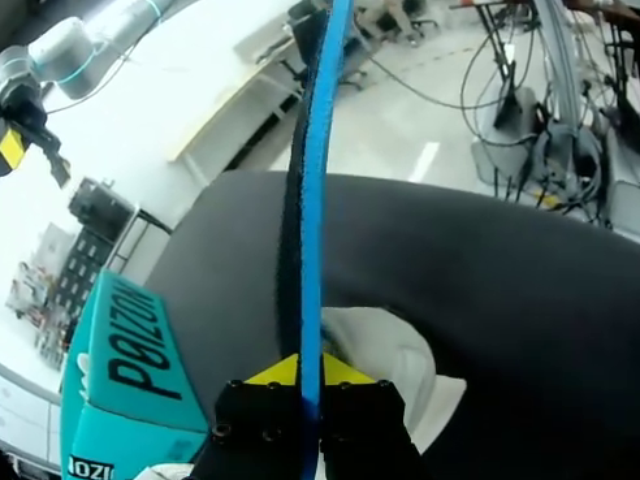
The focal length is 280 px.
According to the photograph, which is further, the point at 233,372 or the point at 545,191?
the point at 545,191

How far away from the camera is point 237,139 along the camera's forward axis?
3039 mm

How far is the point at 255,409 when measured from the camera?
72 mm

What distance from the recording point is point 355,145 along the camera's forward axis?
6.183ft

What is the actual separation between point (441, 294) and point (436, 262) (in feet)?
0.106

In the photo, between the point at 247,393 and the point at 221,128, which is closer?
the point at 247,393

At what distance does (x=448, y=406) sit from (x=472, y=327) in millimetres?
62

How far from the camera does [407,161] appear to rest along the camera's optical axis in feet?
4.837

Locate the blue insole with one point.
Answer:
[308, 168]

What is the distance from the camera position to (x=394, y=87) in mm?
2079

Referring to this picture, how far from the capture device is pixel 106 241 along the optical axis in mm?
1956

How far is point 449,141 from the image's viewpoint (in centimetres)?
136.4

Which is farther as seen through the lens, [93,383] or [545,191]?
[545,191]

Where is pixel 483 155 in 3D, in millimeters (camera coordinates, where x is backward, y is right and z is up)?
(-824, 582, 306)

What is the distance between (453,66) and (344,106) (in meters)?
1.095

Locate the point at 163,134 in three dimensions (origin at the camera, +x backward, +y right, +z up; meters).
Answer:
(-2.416, -1.644, 1.135)

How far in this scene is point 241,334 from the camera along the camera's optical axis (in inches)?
12.60

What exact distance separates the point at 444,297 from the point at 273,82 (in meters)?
2.986
